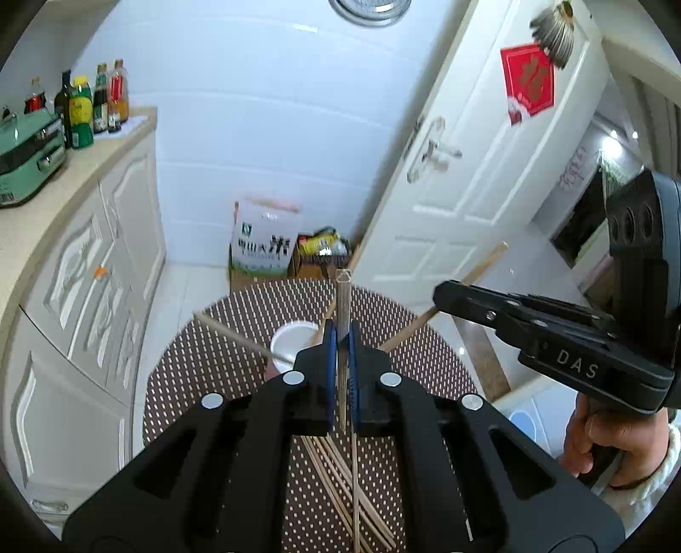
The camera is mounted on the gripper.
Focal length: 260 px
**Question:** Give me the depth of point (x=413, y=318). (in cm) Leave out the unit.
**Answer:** 51.0

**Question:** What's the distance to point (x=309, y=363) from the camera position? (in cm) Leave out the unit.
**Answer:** 8.8

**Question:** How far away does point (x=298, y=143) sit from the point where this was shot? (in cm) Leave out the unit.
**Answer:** 90.7

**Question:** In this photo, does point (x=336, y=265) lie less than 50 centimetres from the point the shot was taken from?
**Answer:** no

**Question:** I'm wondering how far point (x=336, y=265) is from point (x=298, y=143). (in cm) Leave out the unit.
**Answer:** 53.8

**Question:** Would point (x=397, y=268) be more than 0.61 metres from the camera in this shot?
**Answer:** yes

